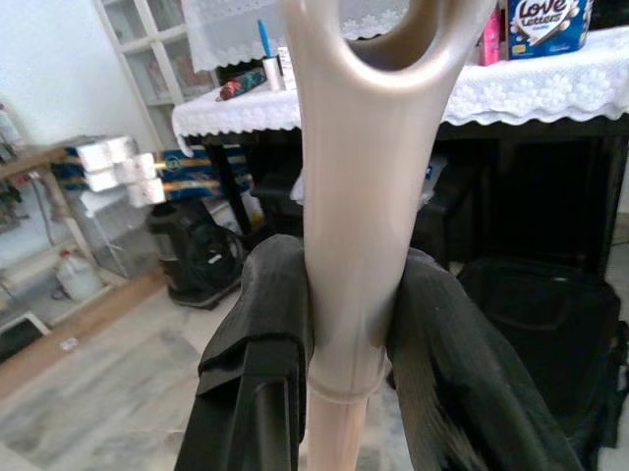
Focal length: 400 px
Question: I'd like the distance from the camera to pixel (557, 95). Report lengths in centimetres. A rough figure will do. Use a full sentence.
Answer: The distance from the camera to pixel (557, 95) is 79 centimetres.

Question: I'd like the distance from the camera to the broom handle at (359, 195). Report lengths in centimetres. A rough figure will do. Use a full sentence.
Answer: The distance from the camera to the broom handle at (359, 195) is 7 centimetres.

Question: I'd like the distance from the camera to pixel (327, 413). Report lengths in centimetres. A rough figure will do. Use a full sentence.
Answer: The distance from the camera to pixel (327, 413) is 11 centimetres.

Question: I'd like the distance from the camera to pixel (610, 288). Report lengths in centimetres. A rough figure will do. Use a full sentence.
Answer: The distance from the camera to pixel (610, 288) is 93 centimetres.

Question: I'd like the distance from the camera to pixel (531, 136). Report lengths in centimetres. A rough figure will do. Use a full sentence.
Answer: The distance from the camera to pixel (531, 136) is 85 centimetres.

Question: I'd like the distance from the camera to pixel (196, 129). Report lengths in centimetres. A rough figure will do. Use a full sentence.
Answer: The distance from the camera to pixel (196, 129) is 145 centimetres.

